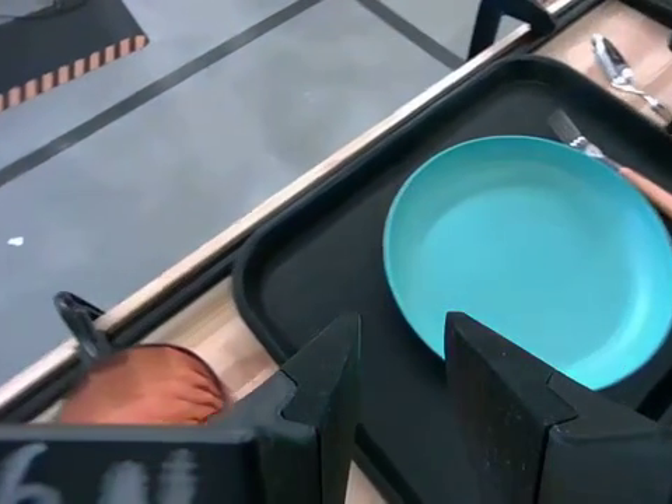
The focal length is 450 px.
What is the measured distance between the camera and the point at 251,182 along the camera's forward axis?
160.0 centimetres

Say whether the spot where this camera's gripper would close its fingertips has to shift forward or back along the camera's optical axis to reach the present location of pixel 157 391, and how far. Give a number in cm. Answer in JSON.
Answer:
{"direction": "forward", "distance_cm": 14.4}

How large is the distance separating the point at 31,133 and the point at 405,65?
57.58 inches

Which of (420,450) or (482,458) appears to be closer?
(482,458)

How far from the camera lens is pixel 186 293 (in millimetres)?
425

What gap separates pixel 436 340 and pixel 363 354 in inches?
2.67

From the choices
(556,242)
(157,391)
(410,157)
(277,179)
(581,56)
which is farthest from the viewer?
(277,179)

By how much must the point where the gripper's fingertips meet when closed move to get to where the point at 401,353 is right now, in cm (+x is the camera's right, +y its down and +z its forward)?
(4.0, 6.9, 28.6)

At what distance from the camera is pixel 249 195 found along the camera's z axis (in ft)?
5.161

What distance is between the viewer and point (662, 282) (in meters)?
0.371

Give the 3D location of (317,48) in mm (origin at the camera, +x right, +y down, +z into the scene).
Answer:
(-76, -852, 1908)

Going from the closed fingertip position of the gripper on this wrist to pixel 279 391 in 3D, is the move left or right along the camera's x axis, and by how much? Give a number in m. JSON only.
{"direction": "left", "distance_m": 0.026}

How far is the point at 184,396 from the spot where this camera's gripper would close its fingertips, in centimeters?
18.3

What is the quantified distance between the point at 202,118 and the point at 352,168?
1.467 metres

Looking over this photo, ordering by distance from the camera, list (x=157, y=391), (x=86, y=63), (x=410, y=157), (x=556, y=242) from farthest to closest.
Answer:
(x=86, y=63), (x=410, y=157), (x=556, y=242), (x=157, y=391)

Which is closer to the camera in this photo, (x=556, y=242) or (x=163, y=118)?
(x=556, y=242)

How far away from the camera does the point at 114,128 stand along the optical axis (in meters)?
1.769

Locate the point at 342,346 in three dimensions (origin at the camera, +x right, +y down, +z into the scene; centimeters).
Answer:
(0.1, 1.8, 8.4)

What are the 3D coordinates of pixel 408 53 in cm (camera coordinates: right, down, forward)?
(29.9, -81.7, 185.4)

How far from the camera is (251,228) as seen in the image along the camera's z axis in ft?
1.482

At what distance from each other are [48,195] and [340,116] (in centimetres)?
106.7

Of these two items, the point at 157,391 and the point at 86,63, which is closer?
the point at 157,391

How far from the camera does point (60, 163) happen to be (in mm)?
1703

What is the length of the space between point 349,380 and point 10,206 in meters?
1.918

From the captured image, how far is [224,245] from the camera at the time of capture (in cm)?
44.2

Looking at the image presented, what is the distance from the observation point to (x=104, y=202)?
5.273 feet

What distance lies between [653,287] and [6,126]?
7.073 ft
